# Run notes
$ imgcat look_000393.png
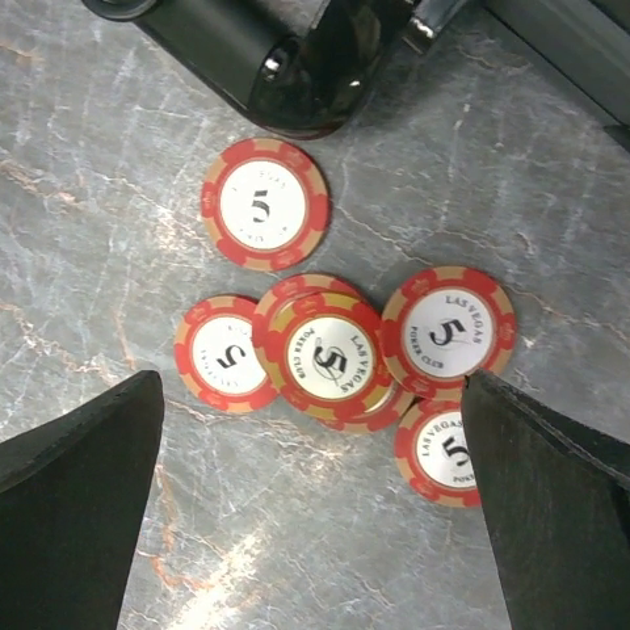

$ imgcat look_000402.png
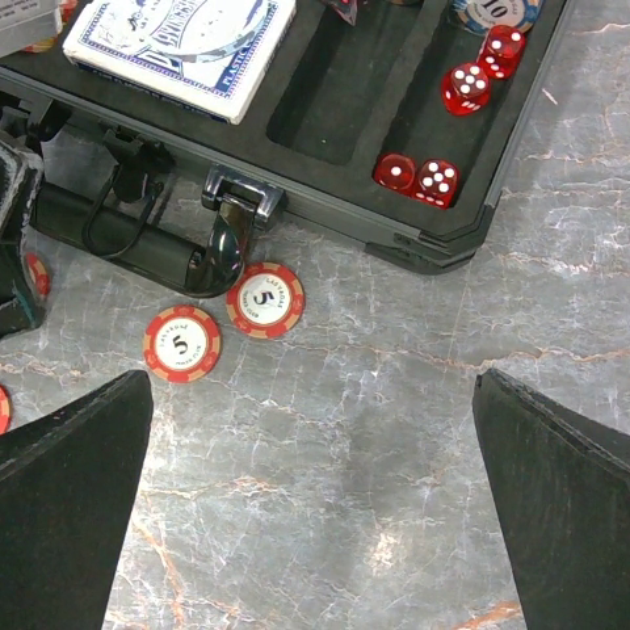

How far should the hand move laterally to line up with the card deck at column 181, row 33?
left 60 mm
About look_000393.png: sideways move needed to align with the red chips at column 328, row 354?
right 5 mm
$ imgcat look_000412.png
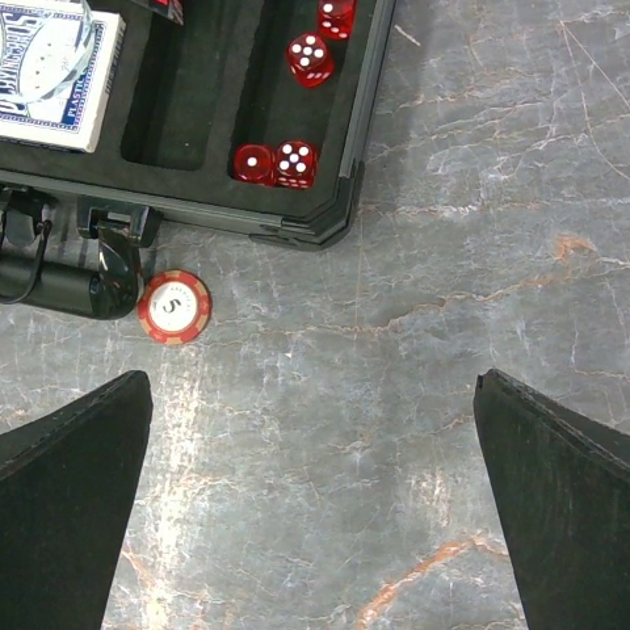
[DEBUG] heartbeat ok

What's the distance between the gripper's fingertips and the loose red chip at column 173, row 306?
about 172 mm
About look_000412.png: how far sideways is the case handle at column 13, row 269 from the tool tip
left 156 mm
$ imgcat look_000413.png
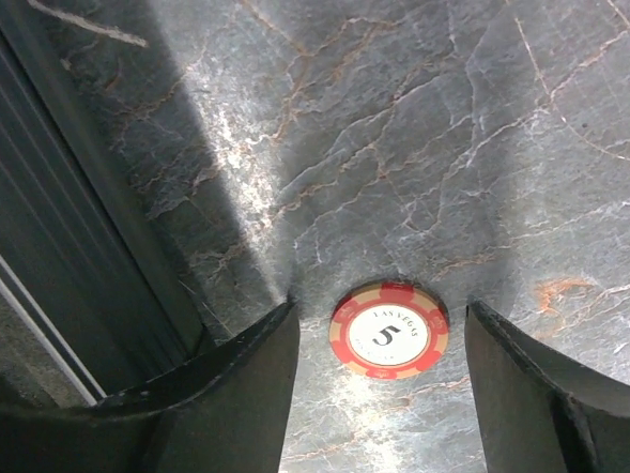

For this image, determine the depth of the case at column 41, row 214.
about 92 mm
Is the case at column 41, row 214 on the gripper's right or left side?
left
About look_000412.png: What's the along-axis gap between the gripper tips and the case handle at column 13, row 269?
about 122 mm
